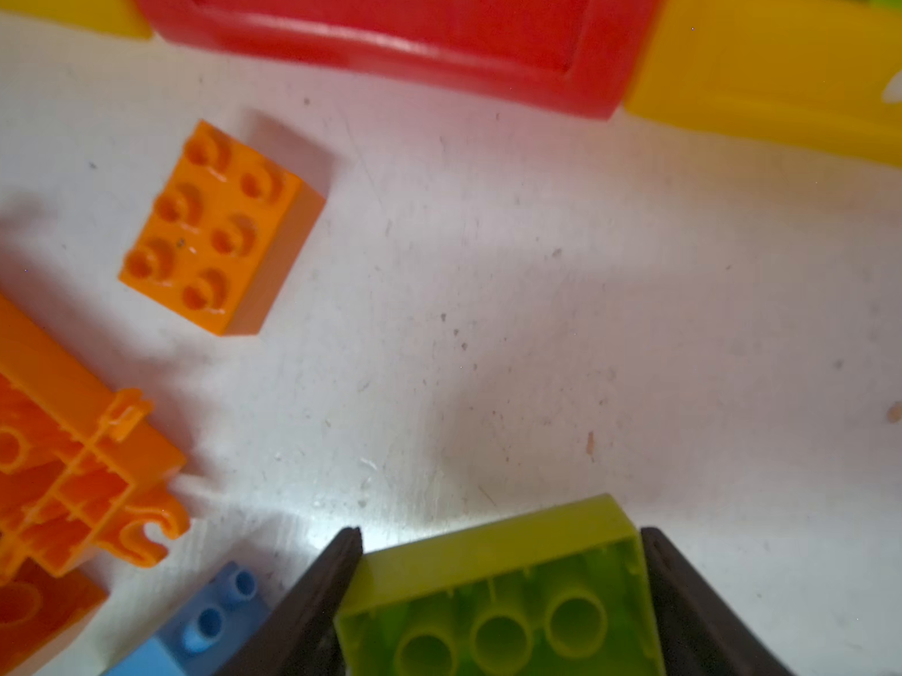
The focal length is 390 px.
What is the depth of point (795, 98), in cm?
9.6
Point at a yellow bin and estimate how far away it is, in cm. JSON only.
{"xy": [798, 67], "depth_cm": 9.1}
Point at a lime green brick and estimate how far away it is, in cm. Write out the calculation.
Position in the image: (569, 624)
Opposite edges: (350, 585), (648, 585)
Size in the image = 648 - 350 = 298 px
Actual size ≈ 6.0 cm
Distance from the camera = focal length · actual size / size in the image = 390 · 6.0 / 298 = 7.9 cm
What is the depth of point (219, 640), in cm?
10.7
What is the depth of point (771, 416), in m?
0.134
